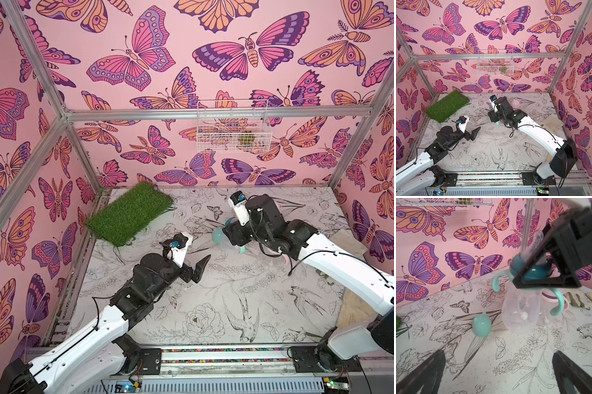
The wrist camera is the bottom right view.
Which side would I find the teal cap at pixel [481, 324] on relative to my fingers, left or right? left
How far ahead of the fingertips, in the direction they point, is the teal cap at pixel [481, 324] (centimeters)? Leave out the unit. 21.0
